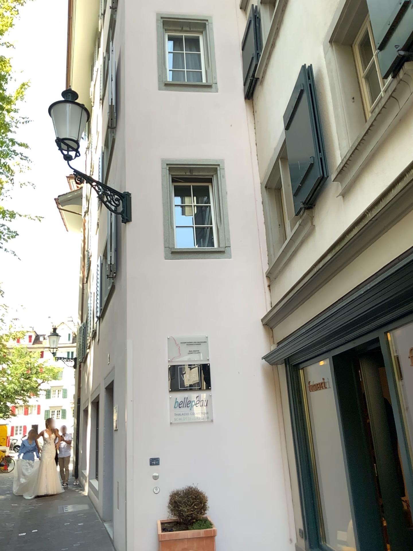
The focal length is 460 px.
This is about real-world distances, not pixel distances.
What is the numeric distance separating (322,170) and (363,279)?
1231 millimetres

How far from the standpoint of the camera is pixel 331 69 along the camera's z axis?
12.6ft

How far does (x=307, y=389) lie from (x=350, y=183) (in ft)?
7.44

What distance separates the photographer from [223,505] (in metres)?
4.63

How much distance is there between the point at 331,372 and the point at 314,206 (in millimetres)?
1490

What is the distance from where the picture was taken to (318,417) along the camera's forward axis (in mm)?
4594

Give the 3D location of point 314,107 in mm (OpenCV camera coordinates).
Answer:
(935, -1457, 4020)

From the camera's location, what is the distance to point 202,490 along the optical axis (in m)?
4.64

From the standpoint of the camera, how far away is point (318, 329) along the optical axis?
3543 millimetres

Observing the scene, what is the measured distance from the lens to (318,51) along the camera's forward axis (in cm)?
402

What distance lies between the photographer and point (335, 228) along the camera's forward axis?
3615 millimetres

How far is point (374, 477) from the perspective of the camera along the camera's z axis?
3.76 meters

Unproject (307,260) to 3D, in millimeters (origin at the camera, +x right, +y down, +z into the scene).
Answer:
(925, -125, 4234)

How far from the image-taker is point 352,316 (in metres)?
3.07

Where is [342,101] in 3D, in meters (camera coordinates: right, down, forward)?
(1.08, -1.39, 3.69)
